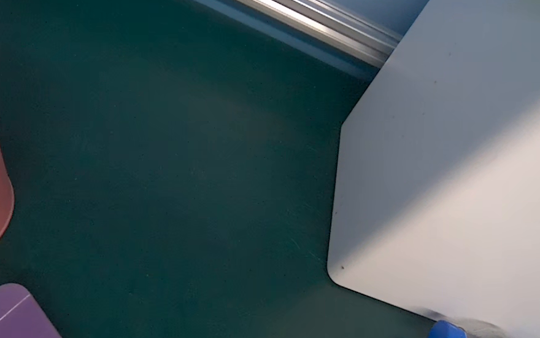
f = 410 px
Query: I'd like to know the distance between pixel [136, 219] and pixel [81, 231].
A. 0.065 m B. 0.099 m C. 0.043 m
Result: C
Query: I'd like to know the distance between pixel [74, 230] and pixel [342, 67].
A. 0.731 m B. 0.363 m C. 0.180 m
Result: B
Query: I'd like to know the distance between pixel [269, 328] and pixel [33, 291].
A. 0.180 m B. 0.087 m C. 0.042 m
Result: A
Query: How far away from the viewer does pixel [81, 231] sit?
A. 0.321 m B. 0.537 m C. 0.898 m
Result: A
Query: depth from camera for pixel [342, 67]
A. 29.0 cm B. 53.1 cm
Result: B
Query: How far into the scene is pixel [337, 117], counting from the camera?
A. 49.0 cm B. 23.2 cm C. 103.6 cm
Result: A
